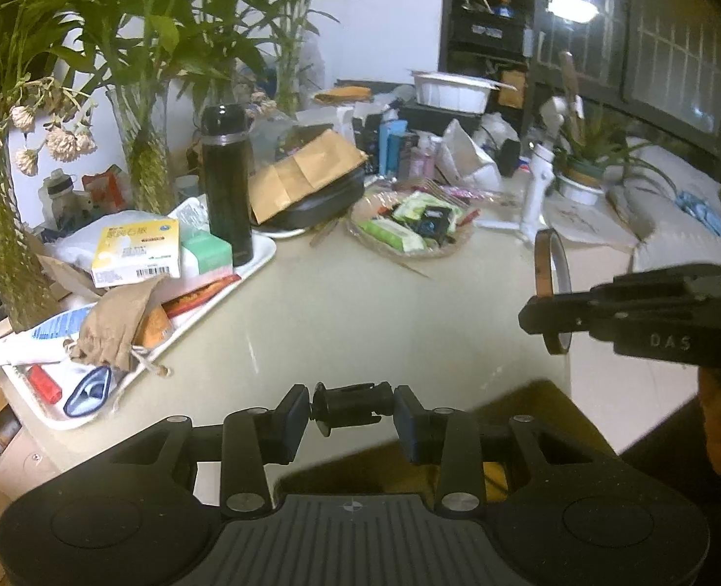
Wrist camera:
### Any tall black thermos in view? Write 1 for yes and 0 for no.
1

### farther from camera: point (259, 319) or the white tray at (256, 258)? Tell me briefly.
The white tray at (256, 258) is more distant.

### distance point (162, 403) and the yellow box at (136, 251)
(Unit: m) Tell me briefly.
Around 0.183 m.

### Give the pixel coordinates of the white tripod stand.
(533, 190)

